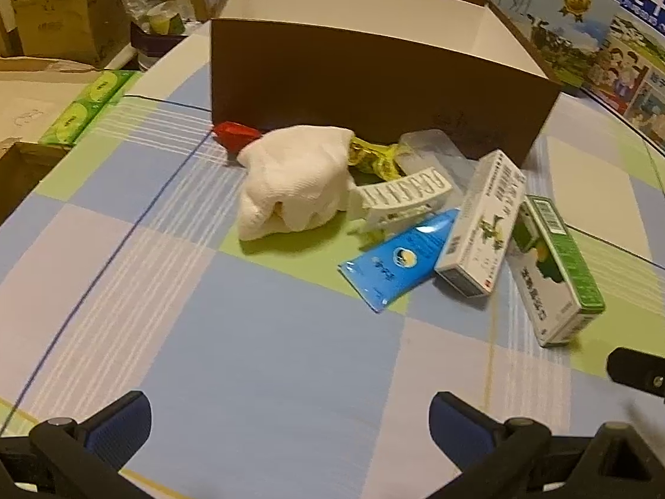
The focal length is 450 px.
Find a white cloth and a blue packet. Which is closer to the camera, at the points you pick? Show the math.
White cloth: at (297, 167), depth ≈ 30.2 cm
Blue packet: at (399, 264), depth ≈ 33.2 cm
Comparison: 30.2 < 33.2
Closer: white cloth
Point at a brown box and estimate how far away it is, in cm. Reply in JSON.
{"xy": [383, 57], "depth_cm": 34.5}
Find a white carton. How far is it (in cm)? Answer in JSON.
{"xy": [472, 258], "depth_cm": 30.3}
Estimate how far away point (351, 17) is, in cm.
52.1
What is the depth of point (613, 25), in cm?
48.2
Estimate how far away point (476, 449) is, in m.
0.10
